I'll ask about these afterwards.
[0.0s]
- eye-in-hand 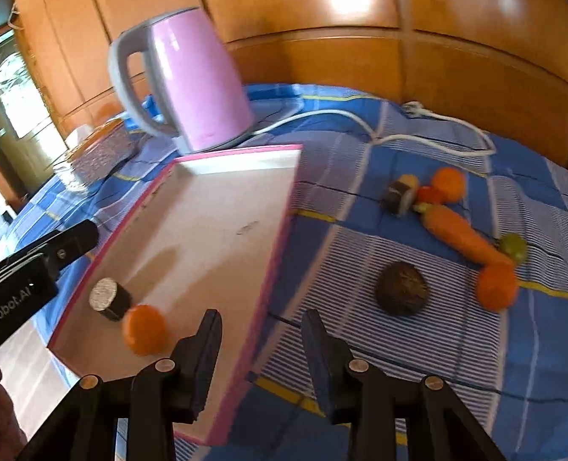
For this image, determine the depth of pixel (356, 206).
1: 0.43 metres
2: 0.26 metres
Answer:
2
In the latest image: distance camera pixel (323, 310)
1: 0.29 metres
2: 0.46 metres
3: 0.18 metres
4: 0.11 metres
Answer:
3
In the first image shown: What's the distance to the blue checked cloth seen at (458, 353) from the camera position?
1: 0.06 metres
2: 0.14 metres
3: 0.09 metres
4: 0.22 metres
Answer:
2
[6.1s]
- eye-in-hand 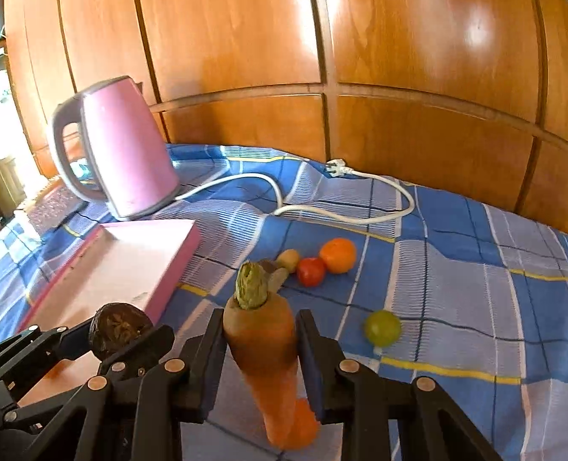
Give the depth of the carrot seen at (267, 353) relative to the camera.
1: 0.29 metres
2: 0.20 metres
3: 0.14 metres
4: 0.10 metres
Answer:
4
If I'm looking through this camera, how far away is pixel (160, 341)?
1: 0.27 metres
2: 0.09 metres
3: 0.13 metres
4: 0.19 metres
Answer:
3
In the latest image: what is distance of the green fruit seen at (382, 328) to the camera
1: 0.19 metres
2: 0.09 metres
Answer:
1
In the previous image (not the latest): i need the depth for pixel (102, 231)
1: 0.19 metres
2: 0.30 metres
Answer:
2
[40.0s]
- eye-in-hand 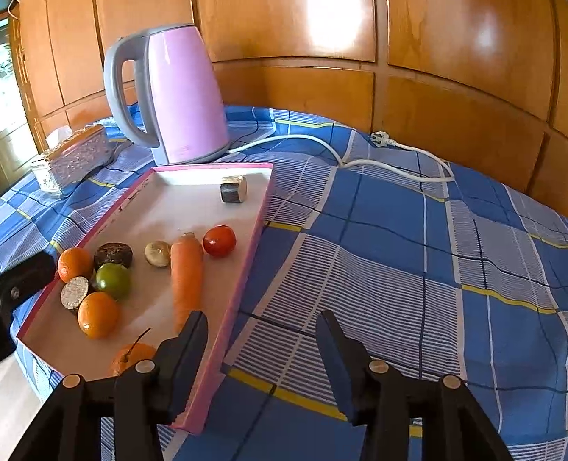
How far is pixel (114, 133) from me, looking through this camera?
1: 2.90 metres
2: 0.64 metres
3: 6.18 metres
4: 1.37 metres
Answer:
2
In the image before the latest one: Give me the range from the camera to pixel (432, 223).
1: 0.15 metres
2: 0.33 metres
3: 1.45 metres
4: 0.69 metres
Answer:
2
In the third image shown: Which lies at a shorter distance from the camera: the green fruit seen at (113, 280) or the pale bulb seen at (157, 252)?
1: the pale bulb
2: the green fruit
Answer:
2
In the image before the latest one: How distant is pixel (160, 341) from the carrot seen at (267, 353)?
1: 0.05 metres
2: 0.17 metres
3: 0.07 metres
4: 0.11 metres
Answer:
3
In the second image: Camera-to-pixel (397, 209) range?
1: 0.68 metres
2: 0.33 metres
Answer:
2
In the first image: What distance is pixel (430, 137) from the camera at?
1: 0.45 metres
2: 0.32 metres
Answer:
2
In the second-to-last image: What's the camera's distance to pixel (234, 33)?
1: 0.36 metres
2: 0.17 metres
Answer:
1
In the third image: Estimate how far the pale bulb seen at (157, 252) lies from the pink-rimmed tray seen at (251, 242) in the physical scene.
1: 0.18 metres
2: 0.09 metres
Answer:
2
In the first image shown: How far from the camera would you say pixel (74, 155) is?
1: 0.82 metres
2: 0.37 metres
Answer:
2
